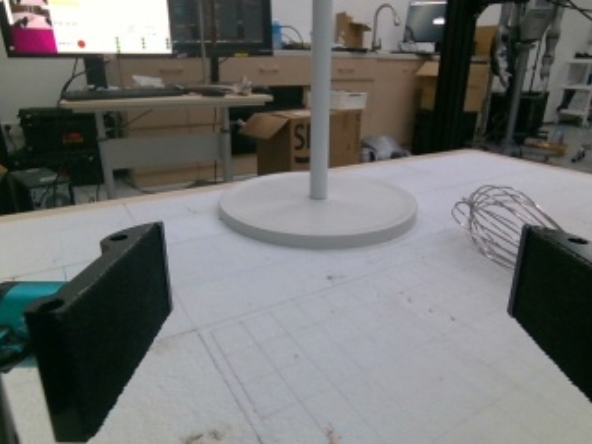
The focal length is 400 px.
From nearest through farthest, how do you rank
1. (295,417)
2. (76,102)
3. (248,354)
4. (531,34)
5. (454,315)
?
1. (295,417)
2. (248,354)
3. (454,315)
4. (76,102)
5. (531,34)

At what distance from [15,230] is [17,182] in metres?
1.46

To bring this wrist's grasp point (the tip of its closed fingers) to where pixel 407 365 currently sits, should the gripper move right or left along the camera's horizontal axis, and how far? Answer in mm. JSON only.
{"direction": "right", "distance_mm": 48}

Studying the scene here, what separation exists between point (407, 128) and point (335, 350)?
3385 mm

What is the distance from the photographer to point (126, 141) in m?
1.93

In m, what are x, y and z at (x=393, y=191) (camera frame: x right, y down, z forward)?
(0.111, -0.035, 0.459)

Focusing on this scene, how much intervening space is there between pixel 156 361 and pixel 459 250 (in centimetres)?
25.8

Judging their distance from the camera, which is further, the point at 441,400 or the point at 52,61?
the point at 52,61

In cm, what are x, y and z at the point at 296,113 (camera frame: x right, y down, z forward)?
(0.5, -52.0, 192.4)

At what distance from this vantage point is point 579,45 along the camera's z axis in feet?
14.24

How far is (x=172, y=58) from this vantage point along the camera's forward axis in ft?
6.25

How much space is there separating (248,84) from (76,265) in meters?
1.64

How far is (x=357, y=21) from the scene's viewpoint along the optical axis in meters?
3.18

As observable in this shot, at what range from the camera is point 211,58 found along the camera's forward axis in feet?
6.71

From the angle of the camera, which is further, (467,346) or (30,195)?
(30,195)

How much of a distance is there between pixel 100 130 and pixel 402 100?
7.664ft

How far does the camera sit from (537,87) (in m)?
4.03

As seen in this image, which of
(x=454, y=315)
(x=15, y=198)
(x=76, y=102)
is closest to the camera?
(x=454, y=315)

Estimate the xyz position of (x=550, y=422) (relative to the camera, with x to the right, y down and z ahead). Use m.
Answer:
(0.113, 0.089, 0.176)

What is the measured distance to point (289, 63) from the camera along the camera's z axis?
2.50m

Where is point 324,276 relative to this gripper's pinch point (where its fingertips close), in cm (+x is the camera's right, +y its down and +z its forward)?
(1.0, 3.4, 18.5)

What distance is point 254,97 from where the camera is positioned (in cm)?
170.1

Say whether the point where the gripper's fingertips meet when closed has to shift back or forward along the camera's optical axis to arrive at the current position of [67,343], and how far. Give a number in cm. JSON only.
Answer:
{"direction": "back", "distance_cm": 5.1}

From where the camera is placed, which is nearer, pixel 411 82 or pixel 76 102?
pixel 76 102

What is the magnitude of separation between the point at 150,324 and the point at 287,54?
2.62 m

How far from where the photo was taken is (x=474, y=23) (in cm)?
138.0

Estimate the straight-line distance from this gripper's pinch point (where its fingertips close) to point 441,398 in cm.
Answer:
12.3
